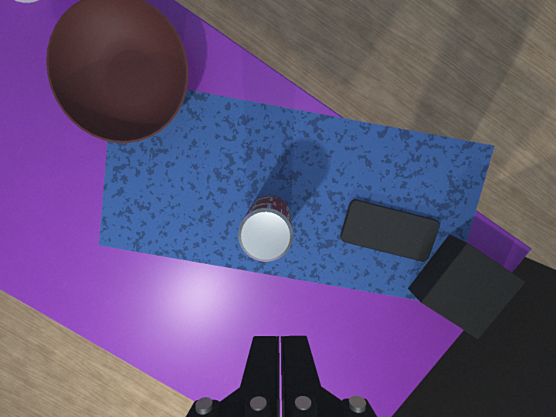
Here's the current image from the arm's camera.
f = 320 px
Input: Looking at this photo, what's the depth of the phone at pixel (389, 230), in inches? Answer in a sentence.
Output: The distance between the lens and the phone at pixel (389, 230) is 19.2 in.
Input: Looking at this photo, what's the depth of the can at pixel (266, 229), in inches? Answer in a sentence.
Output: The distance between the lens and the can at pixel (266, 229) is 14.7 in.
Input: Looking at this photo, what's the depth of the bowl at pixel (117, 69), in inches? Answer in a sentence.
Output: The distance between the lens and the bowl at pixel (117, 69) is 18.0 in.
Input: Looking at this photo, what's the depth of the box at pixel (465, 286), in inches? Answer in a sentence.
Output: The distance between the lens and the box at pixel (465, 286) is 18.0 in.
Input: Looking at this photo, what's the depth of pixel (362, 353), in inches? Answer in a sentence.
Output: The distance between the lens and pixel (362, 353) is 21.0 in.
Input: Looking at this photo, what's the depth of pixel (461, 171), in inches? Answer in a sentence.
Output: The distance between the lens and pixel (461, 171) is 18.8 in.
